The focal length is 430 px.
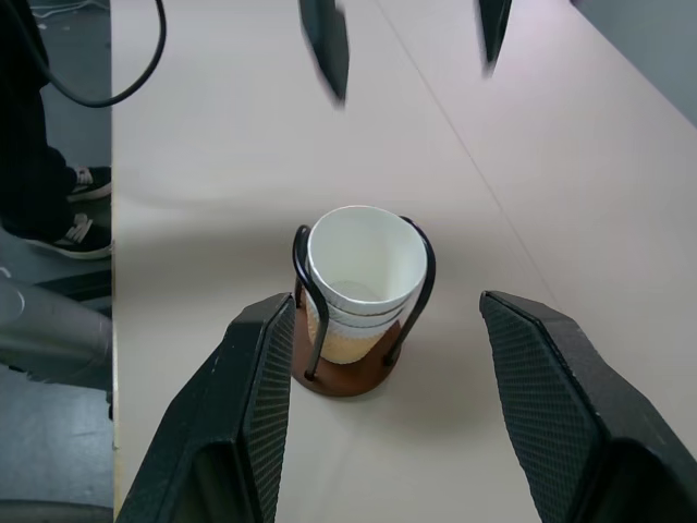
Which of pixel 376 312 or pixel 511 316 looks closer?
pixel 511 316

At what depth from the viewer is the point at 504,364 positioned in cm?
9.0

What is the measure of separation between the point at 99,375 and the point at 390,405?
0.373m

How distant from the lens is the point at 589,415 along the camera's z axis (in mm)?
61

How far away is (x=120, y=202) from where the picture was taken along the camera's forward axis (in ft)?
1.322

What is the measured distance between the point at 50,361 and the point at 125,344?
19.5cm

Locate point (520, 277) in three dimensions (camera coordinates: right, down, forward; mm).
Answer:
(177, 16, 427)

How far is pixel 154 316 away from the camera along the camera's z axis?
34.9 cm

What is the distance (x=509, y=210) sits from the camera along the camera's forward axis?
0.472 metres

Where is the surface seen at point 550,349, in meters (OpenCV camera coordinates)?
(0.035, 0.015, 0.072)

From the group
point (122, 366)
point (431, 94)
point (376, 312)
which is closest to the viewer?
point (376, 312)

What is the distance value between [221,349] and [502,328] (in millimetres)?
58

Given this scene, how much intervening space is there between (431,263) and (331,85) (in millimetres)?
120

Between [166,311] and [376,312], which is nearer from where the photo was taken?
[376,312]

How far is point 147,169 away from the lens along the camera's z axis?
1.404 feet

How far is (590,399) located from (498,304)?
34 mm

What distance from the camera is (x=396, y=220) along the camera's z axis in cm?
27.2

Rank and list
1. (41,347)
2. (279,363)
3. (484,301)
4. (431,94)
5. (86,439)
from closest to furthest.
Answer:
(279,363), (484,301), (41,347), (431,94), (86,439)

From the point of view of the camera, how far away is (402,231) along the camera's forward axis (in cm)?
27.4

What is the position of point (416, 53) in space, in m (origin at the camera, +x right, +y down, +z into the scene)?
(0.105, -0.296, 0.607)

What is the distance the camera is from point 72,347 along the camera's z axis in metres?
0.467

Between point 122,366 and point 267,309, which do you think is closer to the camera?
point 267,309

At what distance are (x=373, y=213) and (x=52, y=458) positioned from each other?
1.013 m
